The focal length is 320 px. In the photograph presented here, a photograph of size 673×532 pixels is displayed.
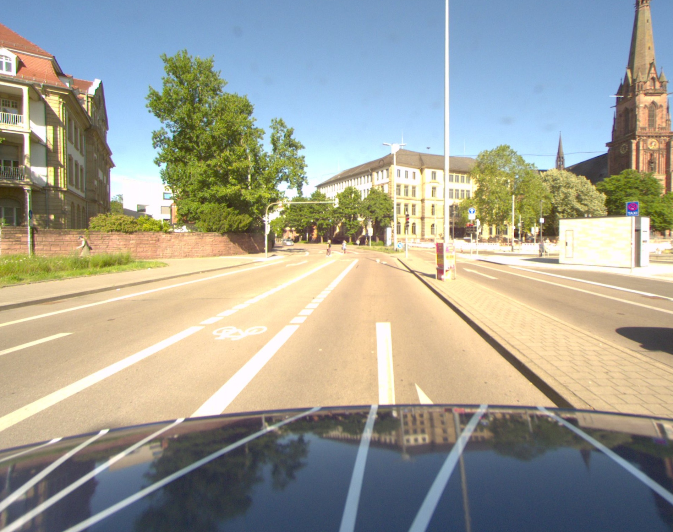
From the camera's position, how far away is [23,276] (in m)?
14.5

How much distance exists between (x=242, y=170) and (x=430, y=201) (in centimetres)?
5515

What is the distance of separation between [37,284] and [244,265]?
11.4 m

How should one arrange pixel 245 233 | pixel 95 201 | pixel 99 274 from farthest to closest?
pixel 95 201 → pixel 245 233 → pixel 99 274

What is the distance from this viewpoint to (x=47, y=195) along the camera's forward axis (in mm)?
32485

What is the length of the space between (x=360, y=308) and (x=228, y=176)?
29.9 metres

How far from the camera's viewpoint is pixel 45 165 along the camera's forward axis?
106 feet

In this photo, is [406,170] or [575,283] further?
[406,170]

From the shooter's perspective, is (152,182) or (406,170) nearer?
(406,170)

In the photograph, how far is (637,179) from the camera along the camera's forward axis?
67643 mm

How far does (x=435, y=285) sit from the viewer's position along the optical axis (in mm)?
10340

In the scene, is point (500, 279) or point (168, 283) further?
point (168, 283)

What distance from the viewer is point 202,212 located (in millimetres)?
35422

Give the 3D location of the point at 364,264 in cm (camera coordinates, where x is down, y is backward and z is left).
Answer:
(-17, -2189, -208)

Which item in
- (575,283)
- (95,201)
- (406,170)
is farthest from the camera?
(406,170)

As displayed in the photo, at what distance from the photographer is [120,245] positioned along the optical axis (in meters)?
25.7

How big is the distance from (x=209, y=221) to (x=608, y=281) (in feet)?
101

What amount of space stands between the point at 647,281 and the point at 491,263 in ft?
33.3

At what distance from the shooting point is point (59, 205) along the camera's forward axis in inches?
1299

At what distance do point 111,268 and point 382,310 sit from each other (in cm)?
1662

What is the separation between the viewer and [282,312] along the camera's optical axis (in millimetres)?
8065

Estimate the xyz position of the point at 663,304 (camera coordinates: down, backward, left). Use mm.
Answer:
(1063, -7776, -8862)

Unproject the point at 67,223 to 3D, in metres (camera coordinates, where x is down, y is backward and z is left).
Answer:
(-4.15, -33.87, 24.98)
